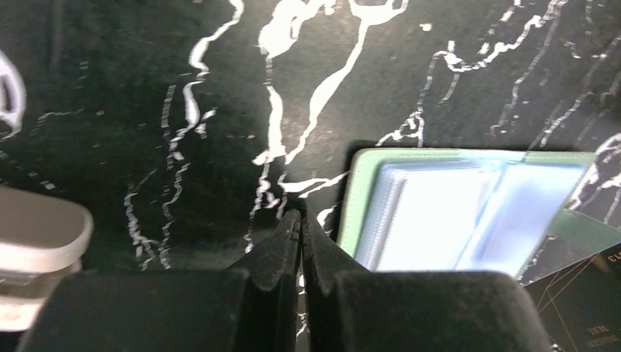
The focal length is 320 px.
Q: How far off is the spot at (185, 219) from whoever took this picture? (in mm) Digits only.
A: 134
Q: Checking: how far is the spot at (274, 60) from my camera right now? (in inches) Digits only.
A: 4.5
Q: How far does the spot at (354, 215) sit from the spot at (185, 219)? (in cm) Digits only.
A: 7.8
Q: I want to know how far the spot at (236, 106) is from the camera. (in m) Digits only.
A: 0.117
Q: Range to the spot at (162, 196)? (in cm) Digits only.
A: 12.6
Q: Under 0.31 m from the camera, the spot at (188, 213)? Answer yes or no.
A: Yes.
